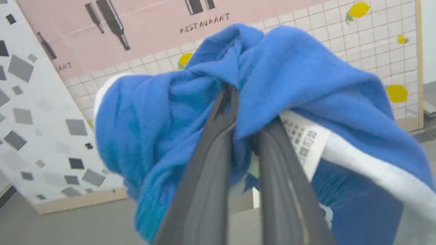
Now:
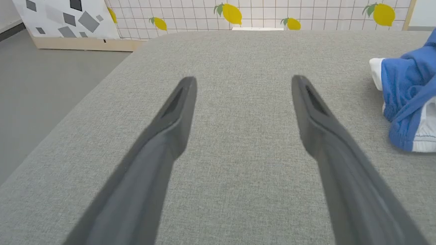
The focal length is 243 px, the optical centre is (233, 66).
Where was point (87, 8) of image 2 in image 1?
[89, 165]
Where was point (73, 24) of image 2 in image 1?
[76, 183]
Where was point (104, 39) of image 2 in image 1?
[113, 190]
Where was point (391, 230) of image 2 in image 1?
on the gripper
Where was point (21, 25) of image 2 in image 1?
[15, 184]
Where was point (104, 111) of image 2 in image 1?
out of view
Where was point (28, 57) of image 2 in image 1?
[30, 230]
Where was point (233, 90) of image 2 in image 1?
out of view
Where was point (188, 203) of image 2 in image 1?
out of view
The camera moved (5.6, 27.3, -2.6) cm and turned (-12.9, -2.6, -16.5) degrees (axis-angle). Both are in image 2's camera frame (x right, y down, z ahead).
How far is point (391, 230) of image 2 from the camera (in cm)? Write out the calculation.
In image 1: it moves with the camera, so can't triangulate
Estimated depth ≈ 5.2 cm
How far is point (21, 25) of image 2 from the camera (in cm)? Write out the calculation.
In image 1: (15, 184)
Lens distortion: too large to triangulate
Estimated depth ≈ 160.7 cm
